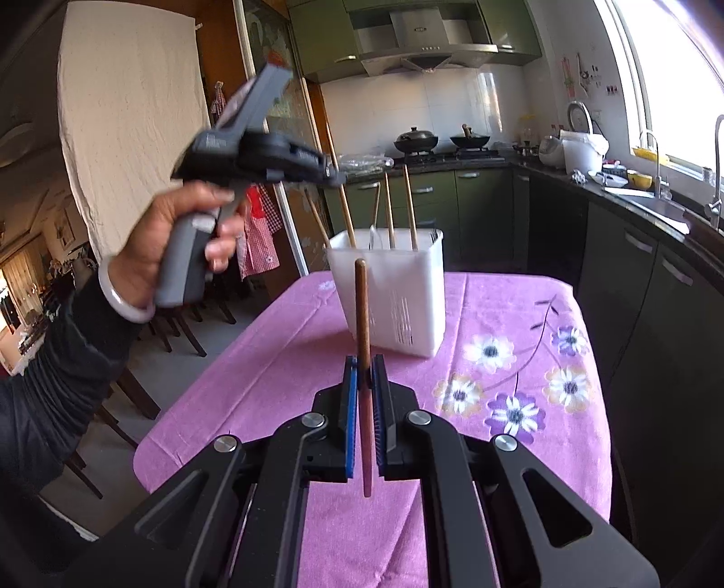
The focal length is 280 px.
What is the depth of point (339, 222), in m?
1.900
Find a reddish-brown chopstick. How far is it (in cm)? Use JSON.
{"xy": [362, 326], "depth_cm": 12.3}
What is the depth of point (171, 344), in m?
1.916
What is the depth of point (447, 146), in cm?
191.1
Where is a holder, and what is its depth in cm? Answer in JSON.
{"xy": [389, 299], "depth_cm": 33.7}
